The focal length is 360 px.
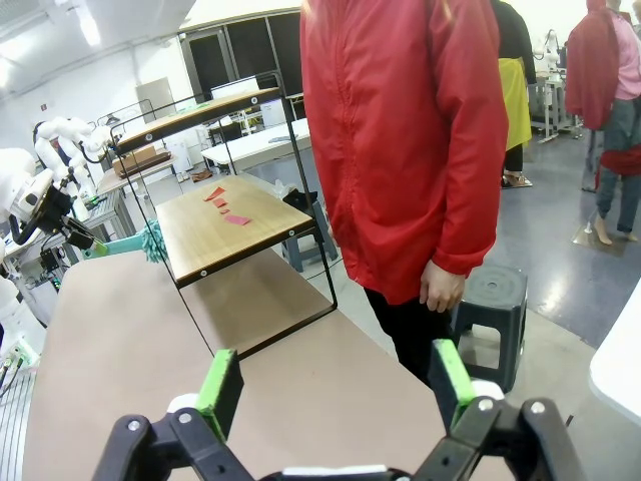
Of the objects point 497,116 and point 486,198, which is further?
point 486,198

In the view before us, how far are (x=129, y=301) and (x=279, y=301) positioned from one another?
1.252 ft

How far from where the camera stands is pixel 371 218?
0.615 m

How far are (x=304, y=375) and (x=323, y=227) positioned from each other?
1.991 metres

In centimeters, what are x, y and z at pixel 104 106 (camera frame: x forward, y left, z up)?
(474.3, 347.7, 229.8)

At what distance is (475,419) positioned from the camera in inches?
3.41

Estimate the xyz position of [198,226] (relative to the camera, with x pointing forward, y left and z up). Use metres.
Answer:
(0.568, 0.200, 0.037)

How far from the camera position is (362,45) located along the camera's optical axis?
1.628 feet

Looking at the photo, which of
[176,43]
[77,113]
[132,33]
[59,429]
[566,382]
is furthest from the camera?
[176,43]

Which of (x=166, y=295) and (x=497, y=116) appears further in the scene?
(x=166, y=295)

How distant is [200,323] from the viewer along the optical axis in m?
0.613

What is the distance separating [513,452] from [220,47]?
7.527m

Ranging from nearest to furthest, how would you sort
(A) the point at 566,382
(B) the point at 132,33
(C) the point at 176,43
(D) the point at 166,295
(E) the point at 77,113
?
(D) the point at 166,295 → (A) the point at 566,382 → (B) the point at 132,33 → (E) the point at 77,113 → (C) the point at 176,43

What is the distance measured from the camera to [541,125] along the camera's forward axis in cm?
351.9

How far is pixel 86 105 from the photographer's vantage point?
4520 mm

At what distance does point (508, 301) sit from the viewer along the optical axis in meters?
1.048

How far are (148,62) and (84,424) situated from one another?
6.311 meters

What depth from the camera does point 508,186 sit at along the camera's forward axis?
8.621 ft

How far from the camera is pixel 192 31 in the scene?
220.16 inches

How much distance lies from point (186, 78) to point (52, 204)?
6.213m

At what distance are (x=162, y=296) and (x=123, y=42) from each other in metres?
5.541

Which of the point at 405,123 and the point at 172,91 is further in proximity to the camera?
the point at 172,91

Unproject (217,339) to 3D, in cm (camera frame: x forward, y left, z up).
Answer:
(56.4, 16.9, -14.8)
